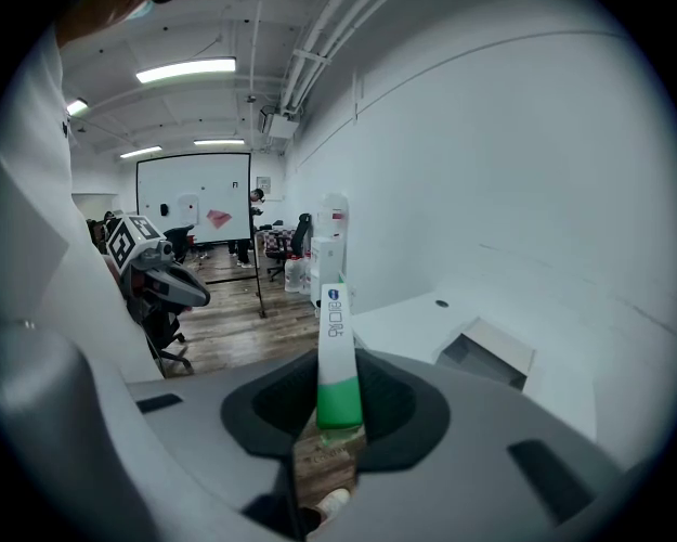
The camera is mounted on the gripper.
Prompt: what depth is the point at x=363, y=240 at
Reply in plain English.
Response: I'd estimate 1.40m.

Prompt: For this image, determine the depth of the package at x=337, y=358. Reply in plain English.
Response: 0.09m, roughly.

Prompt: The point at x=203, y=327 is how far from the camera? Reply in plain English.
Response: It's 1.35m away.

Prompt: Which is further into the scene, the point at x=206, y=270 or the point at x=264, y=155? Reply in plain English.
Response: I'd go with the point at x=264, y=155.

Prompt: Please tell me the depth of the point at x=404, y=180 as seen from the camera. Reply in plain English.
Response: The camera is 0.92m from the point at x=404, y=180.

